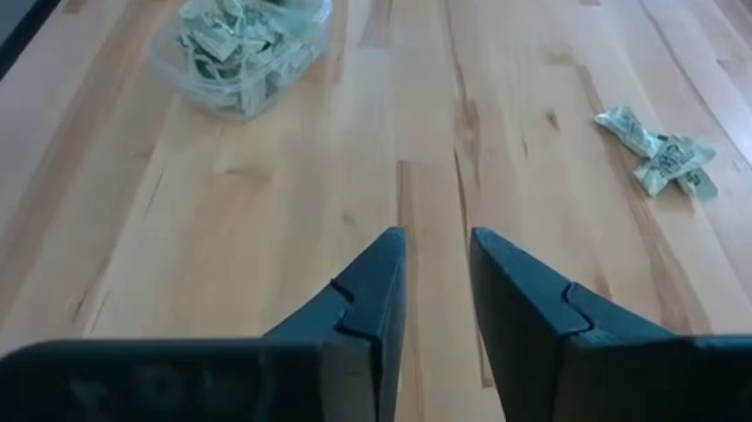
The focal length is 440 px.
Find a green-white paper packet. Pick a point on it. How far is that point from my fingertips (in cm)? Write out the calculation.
Where the fingertips would meet: pixel (448, 252), depth ~ 10.9 cm
Green-white paper packet: pixel (683, 156), depth ~ 31.9 cm
Ahead = object depth - fingertip depth = 31.9 - 10.9 = 21.0 cm
Right of the fingertips ~ 19.2 cm
Down from the fingertips ~ -3.4 cm
Straight-line distance = sqrt(ahead**2 + right**2 + down**2) = sqrt(21.0**2 + 19.2**2 + (-3.4)**2) = 28.7 cm
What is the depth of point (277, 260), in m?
0.274
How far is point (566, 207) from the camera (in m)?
0.307
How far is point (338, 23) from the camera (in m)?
0.417
